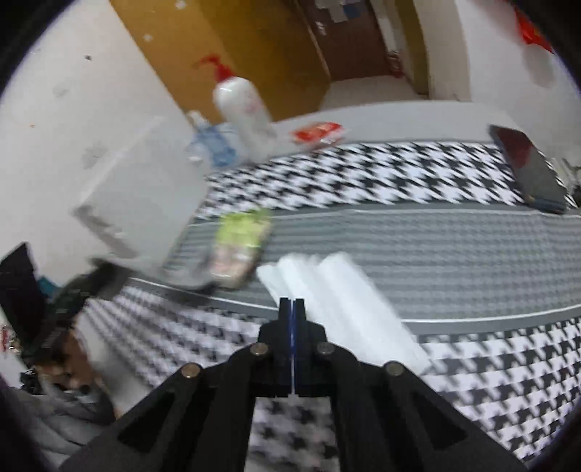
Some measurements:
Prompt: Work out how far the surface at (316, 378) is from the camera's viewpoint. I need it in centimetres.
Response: 7.1 centimetres

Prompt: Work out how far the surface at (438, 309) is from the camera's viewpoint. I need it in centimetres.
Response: 12.5 centimetres

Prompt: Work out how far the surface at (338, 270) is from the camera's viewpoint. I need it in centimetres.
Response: 16.9 centimetres

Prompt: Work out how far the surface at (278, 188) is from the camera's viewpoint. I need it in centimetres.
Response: 27.3 centimetres

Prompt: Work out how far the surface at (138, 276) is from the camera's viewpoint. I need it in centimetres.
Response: 29.8 centimetres

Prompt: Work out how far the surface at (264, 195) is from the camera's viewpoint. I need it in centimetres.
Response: 27.5 centimetres

